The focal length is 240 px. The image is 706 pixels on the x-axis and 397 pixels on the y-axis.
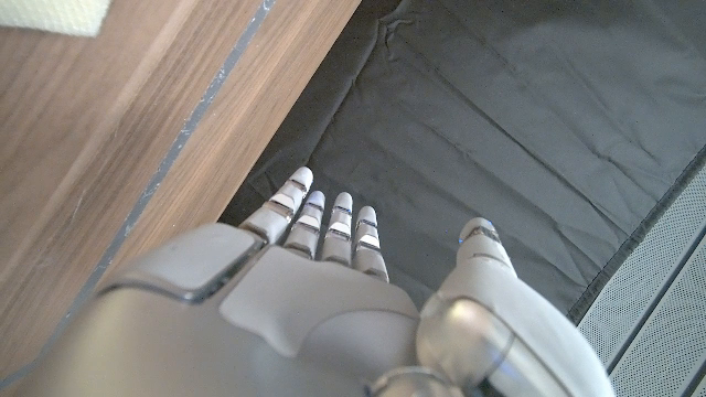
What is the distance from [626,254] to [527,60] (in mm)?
520

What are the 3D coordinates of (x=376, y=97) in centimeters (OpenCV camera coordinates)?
(4.1, -21.7, 52.5)

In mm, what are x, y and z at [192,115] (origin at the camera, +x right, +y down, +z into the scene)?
(-170, -88, 253)

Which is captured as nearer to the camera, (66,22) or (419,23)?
(66,22)

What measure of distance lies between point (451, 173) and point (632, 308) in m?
0.72

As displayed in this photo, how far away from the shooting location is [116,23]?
5.75 inches

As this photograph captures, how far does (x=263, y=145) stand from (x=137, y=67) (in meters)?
0.32

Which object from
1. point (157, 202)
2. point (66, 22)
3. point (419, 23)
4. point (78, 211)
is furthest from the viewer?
point (419, 23)

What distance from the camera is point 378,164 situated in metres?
0.55

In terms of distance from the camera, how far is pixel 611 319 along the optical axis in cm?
73.0

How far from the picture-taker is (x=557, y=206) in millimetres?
599

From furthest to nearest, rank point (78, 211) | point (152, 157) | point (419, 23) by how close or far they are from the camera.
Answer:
point (419, 23)
point (152, 157)
point (78, 211)

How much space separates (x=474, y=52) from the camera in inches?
20.94

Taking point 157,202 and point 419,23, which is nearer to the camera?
point 157,202

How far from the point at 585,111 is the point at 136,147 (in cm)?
82.3

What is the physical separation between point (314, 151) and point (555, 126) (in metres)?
0.56

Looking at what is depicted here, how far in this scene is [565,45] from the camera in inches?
21.56

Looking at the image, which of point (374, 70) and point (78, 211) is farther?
point (374, 70)

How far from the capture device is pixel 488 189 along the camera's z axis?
1.891 ft

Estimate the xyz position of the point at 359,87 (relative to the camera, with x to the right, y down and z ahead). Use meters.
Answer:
(0.004, -0.234, 0.520)

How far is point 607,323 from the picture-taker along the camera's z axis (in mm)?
731

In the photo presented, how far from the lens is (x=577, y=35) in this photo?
1.796 ft

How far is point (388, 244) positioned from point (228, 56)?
442 millimetres
